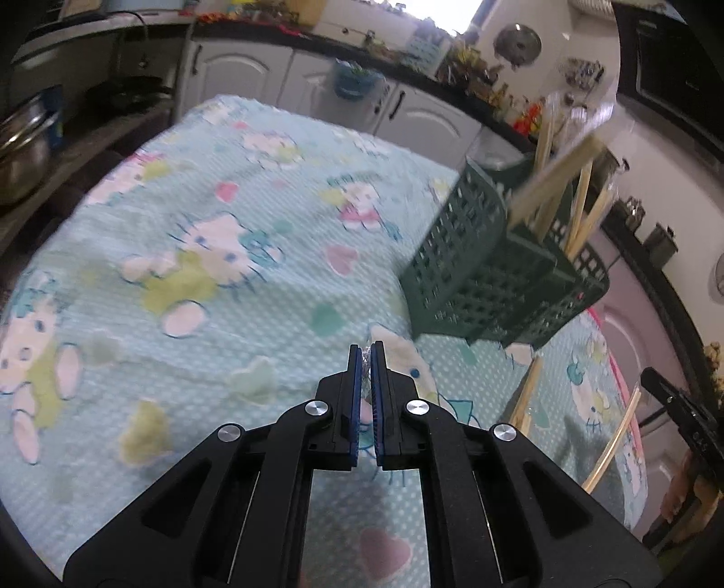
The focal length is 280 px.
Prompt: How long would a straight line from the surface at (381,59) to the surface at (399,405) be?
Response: Approx. 143.2cm

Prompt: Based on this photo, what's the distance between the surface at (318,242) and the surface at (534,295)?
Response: Approx. 18.6cm

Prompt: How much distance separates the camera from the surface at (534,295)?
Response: Approx. 19.1cm

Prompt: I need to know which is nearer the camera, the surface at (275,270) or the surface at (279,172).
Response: The surface at (275,270)

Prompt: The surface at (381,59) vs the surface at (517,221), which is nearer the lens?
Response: The surface at (517,221)

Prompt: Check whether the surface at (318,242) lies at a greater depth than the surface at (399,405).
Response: Yes

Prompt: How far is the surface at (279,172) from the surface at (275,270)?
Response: Approx. 15.7cm

